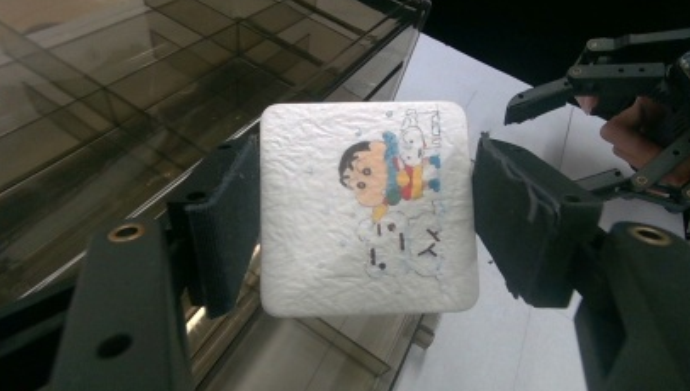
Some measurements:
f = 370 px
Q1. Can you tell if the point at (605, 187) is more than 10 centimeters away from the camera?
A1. yes

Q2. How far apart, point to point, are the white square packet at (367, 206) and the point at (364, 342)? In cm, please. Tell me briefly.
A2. Straight line: 12 centimeters.

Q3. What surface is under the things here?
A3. A white tabletop

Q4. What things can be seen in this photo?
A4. A white square packet with cartoon pictures, dark gripper jaws, a clear brownish plastic container with compartments, another dark gripper, and part of a hand.

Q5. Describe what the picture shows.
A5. A dark gripper holds a white, wrinkled square packet printed with cartoon characters, in front of a see-through brownish container, with another gripper and a hand off to the right.

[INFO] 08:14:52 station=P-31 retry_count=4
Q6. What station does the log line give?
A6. The log line gives the station as P-31.

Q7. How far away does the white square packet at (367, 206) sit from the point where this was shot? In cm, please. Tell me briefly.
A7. Somewhere near 9 centimeters.

